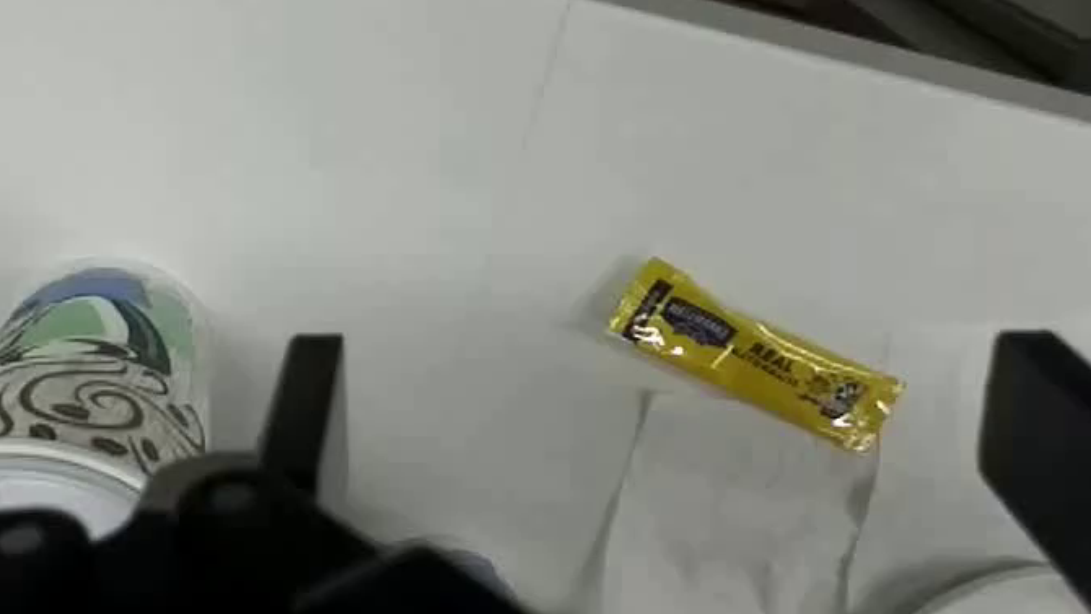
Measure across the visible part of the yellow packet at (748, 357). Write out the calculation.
Physical size ≈ 2.7 cm
Edges: (729, 396), (766, 324)
Size in pixels = √((766 − 729)² + (396 − 324)²) = 81 px
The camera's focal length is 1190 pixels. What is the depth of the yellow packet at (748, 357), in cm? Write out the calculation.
Distance = focal length × physical size ÷ size in pixels = 1190 × 2.7 ÷ 81 = 39.7 cm
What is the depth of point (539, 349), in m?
0.39
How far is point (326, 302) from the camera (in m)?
0.37
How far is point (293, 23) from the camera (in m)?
0.33
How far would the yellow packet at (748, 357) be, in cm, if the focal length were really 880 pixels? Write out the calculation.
Distance = focal length × physical size ÷ size in pixels = 880 × 2.7 ÷ 81 = 29.3 cm
